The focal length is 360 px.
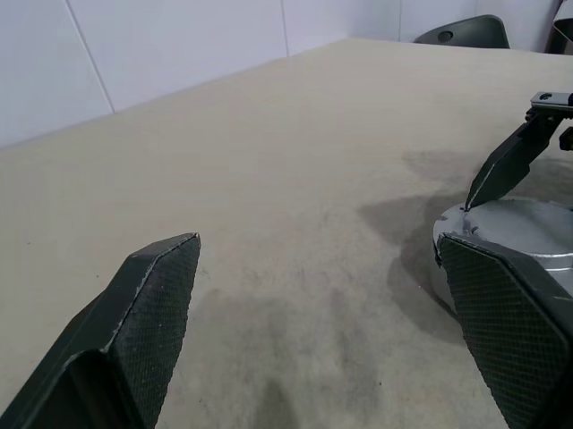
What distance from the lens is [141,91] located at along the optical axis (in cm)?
65.7

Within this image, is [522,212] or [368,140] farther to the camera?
[368,140]

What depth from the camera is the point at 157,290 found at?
7.3 cm

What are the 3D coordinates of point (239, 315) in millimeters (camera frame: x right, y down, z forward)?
(-31, 63, 224)

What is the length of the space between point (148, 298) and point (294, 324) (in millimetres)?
155

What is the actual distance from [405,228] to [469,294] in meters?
0.185

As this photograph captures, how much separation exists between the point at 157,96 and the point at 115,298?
70.0 centimetres

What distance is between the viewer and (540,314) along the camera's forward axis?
6.2 centimetres

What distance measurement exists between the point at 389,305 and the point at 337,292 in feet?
0.109

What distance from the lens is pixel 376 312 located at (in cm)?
21.1

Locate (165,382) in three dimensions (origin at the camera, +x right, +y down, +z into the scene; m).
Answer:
(-0.026, 0.036, 0.075)

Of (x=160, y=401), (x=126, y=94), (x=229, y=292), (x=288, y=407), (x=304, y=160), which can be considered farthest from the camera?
(x=126, y=94)

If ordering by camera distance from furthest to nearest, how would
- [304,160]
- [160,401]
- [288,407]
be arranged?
1. [304,160]
2. [288,407]
3. [160,401]

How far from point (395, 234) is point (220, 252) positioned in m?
0.134

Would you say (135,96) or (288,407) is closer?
(288,407)

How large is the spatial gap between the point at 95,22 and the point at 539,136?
651 millimetres

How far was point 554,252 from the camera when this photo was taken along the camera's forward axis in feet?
0.548

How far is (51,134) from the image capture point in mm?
585

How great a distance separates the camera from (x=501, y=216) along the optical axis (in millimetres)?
203

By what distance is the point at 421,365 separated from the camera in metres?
0.180

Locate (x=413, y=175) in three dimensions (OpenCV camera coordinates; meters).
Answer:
(0.117, -0.039, 0.325)

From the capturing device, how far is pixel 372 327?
0.665 feet
